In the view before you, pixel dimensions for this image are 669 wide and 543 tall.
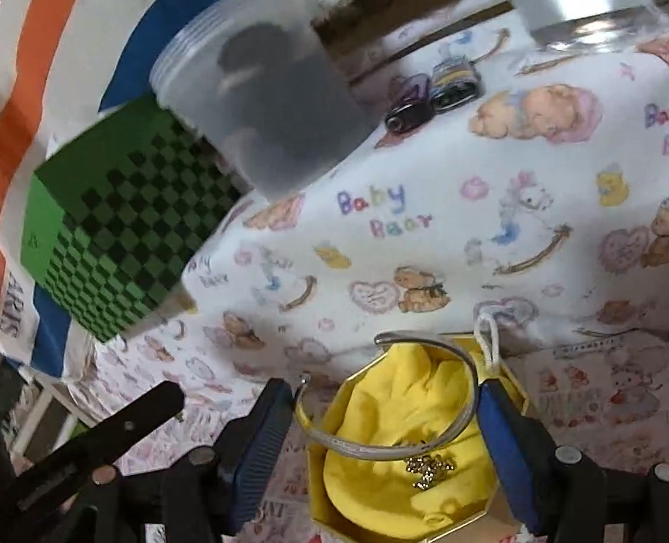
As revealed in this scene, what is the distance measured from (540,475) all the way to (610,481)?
2.0 cm

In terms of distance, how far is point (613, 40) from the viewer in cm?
8.8

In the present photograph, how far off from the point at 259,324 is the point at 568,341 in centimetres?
19.1

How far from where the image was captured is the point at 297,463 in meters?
0.23

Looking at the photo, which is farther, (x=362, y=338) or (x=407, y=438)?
(x=362, y=338)

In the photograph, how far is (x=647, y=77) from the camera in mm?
73

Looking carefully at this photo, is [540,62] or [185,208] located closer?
[540,62]

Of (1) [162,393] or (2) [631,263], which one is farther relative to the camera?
(1) [162,393]

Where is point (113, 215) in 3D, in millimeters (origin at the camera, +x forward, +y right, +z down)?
(206, -149, -39)

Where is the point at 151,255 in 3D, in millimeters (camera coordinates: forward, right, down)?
(223, -126, -12)

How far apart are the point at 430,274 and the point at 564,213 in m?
0.07

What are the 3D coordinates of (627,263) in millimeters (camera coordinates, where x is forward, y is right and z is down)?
(121, 130, -6)

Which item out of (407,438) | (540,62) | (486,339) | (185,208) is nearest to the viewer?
(540,62)

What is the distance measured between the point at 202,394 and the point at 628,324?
391 mm

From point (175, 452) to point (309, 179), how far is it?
346 millimetres

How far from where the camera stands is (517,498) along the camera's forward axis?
0.06 m

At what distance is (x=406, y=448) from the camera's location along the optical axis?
104mm

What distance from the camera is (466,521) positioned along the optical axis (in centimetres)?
9.9

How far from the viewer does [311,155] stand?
17.1cm

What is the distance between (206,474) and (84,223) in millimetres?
192

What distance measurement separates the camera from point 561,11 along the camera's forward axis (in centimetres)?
11.2

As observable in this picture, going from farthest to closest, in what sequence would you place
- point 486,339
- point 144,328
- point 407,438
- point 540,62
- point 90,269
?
point 144,328 > point 90,269 > point 407,438 > point 486,339 > point 540,62

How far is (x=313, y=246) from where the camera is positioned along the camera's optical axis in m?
0.17
